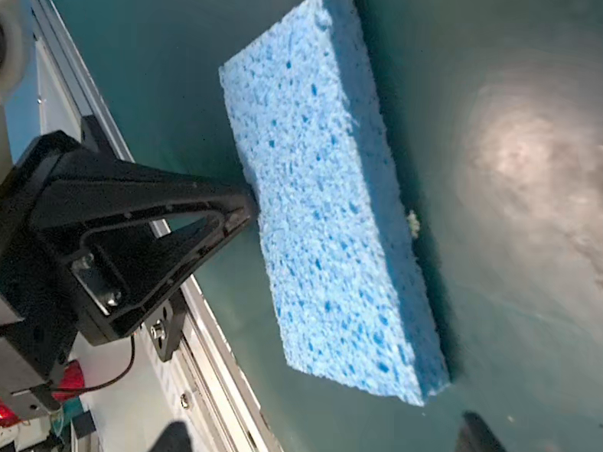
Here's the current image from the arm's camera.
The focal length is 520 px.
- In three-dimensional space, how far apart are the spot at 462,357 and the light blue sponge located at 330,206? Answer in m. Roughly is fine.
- Straight line: 0.06m.
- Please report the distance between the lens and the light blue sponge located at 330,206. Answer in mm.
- About 165mm from the camera.
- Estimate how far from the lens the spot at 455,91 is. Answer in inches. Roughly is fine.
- I'd say 5in.
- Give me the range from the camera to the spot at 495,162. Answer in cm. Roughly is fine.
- About 13cm from the camera.
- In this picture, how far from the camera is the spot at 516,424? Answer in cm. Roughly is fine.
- 15cm, roughly.
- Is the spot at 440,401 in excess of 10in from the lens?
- no
